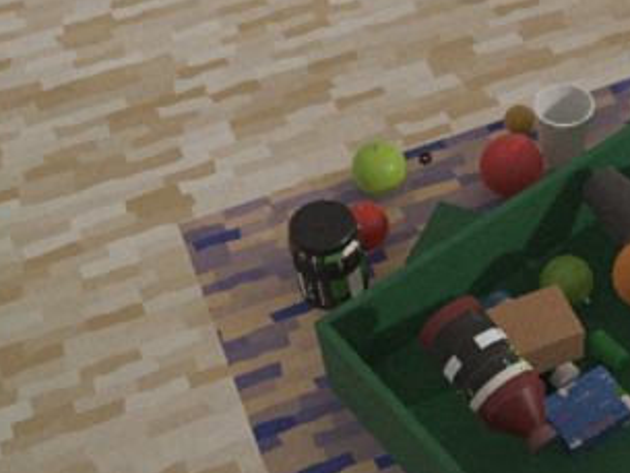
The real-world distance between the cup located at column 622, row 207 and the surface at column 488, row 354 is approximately 0.3 metres.
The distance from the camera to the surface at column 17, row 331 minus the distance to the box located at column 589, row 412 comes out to 1.2 metres.
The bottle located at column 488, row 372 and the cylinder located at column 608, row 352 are 0.2 metres apart.
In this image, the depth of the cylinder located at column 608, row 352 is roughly 1.2 metres.
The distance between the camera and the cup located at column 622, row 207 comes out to 1.3 metres.
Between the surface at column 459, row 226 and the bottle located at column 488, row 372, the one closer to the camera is the bottle located at column 488, row 372.
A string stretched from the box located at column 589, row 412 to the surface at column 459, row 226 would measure 0.3 metres.
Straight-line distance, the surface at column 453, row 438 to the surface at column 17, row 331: 1.4 metres.
